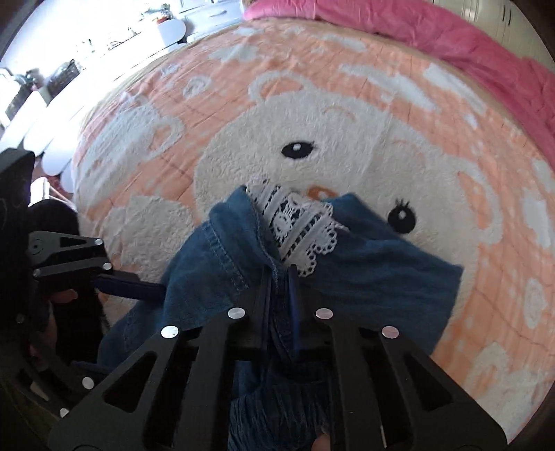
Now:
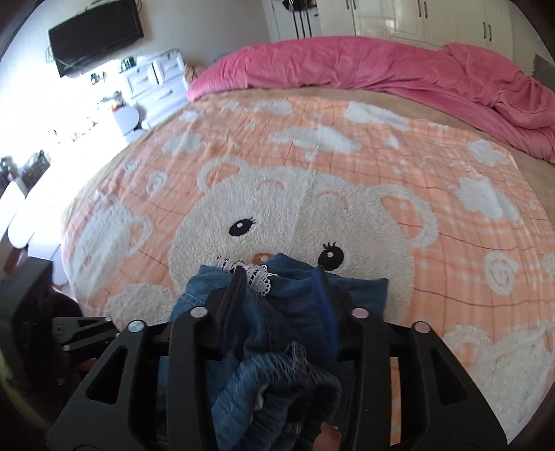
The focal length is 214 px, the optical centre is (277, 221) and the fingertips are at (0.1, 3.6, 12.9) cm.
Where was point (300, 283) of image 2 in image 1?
[378, 246]
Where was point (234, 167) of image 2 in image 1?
[296, 84]
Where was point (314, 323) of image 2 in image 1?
[379, 301]
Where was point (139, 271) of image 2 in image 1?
[155, 180]
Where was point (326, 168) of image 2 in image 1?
[403, 117]
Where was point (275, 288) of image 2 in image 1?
[342, 247]
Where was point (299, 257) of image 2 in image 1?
[368, 205]
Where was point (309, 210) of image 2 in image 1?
[384, 154]
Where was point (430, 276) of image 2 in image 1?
[488, 278]
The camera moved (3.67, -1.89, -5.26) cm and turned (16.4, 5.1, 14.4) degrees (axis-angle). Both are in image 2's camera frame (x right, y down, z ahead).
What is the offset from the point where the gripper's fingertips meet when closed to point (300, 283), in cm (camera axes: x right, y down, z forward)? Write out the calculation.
Same point in image 1: (378, 246)
Lens distortion: too large to triangulate
Depth ~ 17.0 cm
Right of the camera ~ 1.9 cm
Down from the camera ~ 5.1 cm
Offset = (right, down, depth) - fingertips = (1.9, 5.1, 17.0) - (0.1, 3.6, 12.9) = (1.8, 1.5, 4.1) cm
Would closing now pinch that exact spot? no
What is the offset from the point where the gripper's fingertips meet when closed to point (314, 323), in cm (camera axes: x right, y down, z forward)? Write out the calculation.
Same point in image 1: (379, 301)
Lens distortion: too large to triangulate
Depth ~ 15.1 cm
Right of the camera ~ 2.8 cm
Down from the camera ~ 7.9 cm
Offset = (right, down, depth) - fingertips = (2.8, 7.9, 15.1) - (0.1, 3.6, 12.9) = (2.7, 4.3, 2.2) cm
Would closing now pinch that exact spot? no
